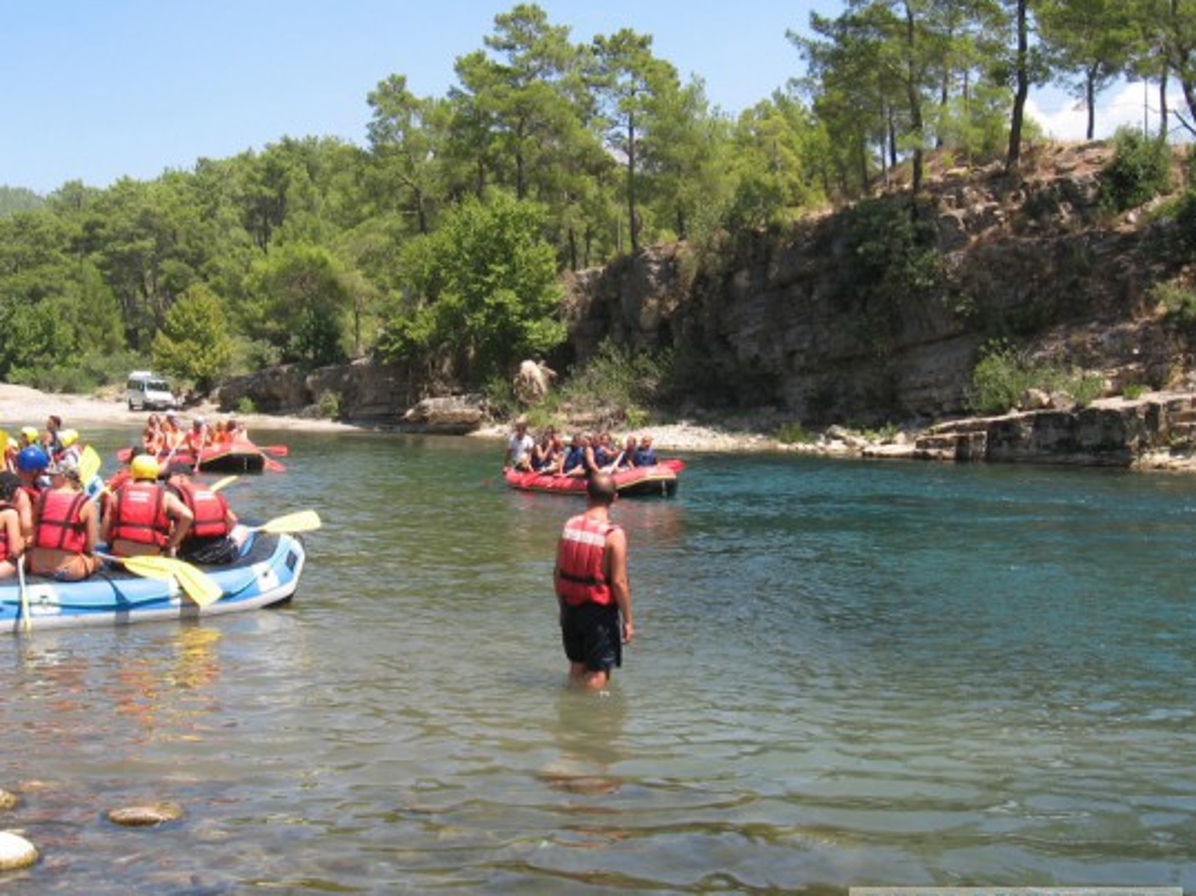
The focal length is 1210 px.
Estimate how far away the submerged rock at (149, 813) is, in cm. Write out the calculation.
Edge pixels: (106, 818), (182, 811)
True size: about 36.7 cm
Size in pixels = sqrt((182 - 106)^2 + (818 - 811)^2) = 76 px
Distance from the camera = focal length * true size / size in pixels = 1210 * 36.7 / 76 = 584.3 cm
